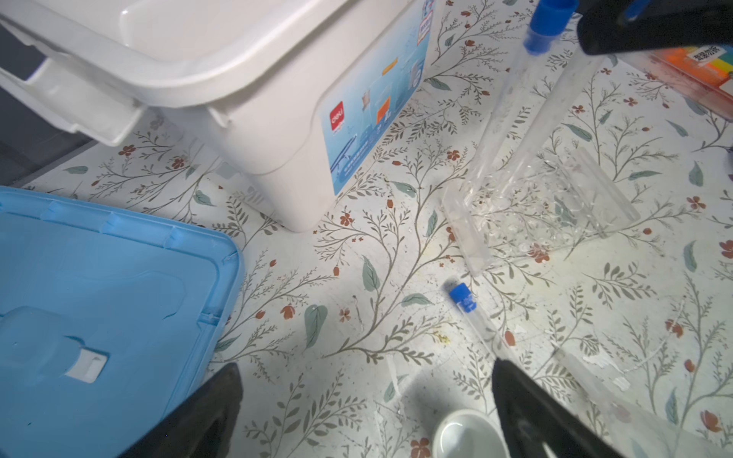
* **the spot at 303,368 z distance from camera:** 204 mm
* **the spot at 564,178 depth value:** 266 mm
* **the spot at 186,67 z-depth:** 92 mm
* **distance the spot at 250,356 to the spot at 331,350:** 67 mm
